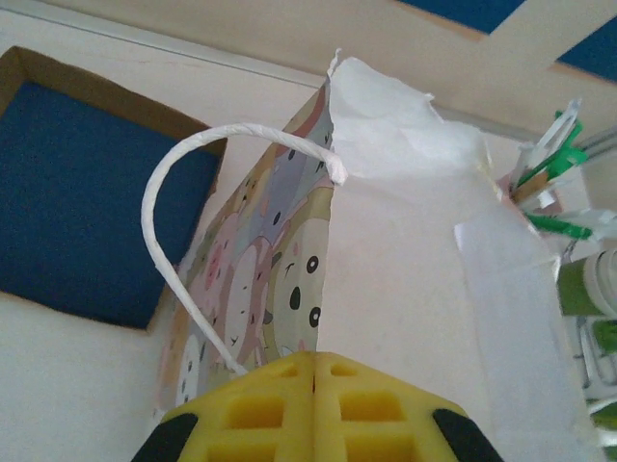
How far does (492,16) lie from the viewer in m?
0.47

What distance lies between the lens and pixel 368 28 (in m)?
0.49

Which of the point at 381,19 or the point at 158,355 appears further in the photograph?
the point at 381,19

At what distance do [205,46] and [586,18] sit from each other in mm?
488

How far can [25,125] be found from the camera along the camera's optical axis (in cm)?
36.7

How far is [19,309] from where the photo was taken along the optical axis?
0.33 m

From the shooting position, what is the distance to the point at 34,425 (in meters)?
0.31

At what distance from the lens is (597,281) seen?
460 mm

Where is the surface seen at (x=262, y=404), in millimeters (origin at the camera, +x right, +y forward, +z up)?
(-9, 72, -33)

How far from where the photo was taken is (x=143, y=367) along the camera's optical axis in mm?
352

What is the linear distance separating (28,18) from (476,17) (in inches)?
20.72

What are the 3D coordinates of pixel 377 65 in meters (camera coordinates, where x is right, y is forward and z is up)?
(0.100, 0.551, 0.240)

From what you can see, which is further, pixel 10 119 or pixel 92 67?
pixel 92 67

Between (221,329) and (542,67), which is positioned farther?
(542,67)

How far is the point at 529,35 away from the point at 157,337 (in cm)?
58.6

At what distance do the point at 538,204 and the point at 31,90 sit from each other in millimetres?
534

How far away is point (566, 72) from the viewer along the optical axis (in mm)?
566

